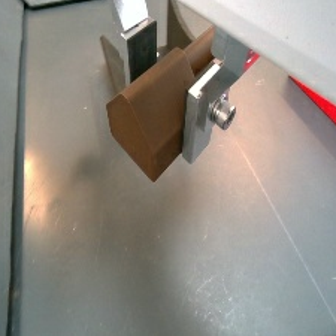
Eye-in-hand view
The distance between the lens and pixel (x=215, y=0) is 70 mm.
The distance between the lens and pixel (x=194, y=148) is 124 mm.
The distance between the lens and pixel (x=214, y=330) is 187 mm.
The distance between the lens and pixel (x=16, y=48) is 338 mm.
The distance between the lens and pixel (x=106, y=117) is 294 mm.
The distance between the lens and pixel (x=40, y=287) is 194 mm.
